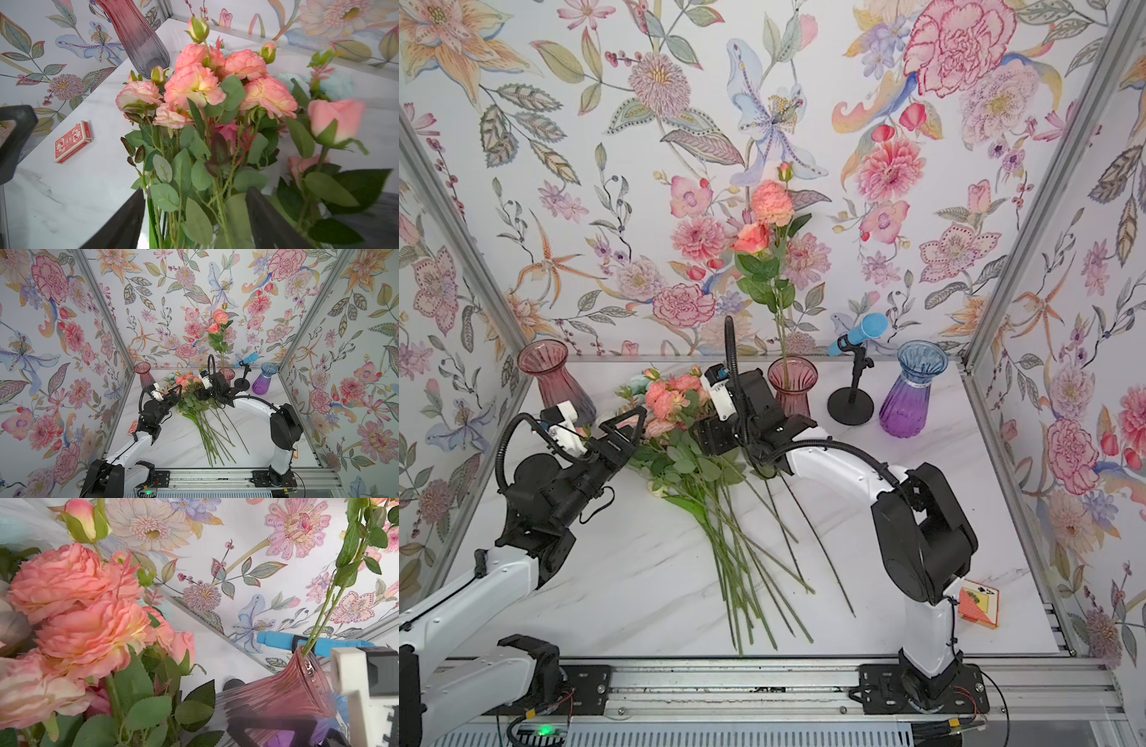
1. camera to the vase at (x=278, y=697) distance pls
14.6 inches
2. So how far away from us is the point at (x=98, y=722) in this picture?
9.8 inches
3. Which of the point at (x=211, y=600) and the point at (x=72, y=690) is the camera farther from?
the point at (x=211, y=600)
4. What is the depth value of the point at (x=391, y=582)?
26.7 inches
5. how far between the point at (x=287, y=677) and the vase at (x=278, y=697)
1.1 inches
